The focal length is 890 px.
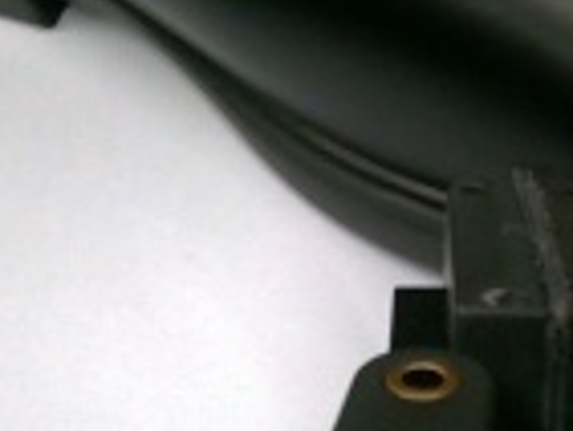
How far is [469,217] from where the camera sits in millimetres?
91

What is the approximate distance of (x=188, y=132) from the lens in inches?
7.33

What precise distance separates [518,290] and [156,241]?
0.106 metres

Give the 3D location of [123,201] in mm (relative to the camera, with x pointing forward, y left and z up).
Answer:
(181, 31, 3)

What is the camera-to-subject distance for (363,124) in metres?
0.129

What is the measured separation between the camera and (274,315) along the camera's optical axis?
159 millimetres

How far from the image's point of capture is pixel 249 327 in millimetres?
159

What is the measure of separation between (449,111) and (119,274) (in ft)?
0.271

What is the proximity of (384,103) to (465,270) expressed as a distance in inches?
1.74

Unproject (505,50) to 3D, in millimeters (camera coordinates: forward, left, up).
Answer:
(99, -26, 19)

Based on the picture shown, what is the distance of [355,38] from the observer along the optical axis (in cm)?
12.8

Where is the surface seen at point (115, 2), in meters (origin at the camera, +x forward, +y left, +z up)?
(0.173, 0.031, 0.041)

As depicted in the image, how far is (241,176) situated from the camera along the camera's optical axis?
0.578ft

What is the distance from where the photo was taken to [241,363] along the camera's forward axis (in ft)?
0.510

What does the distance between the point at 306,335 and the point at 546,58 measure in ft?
0.243

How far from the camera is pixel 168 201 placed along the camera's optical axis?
7.00 inches
